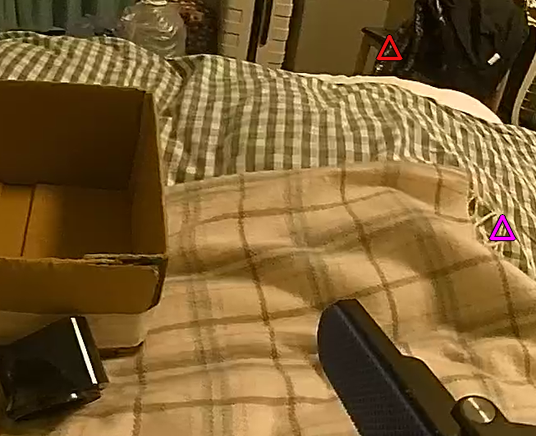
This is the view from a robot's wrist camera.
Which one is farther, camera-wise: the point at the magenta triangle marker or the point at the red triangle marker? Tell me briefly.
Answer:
The point at the red triangle marker.
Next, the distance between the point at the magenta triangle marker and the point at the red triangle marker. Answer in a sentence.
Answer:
They're about 1.19 m apart.
